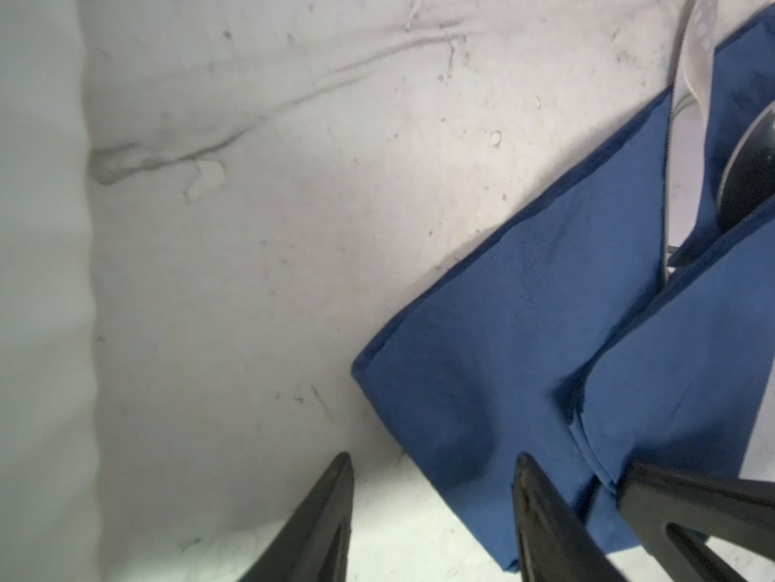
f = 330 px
To move the silver handle toward the middle of the image, do I slide it left or right?
a. left
b. right
a.
If this photo were flipped vertically, which side would the silver handle be on, left or right?
a. left
b. right
b.
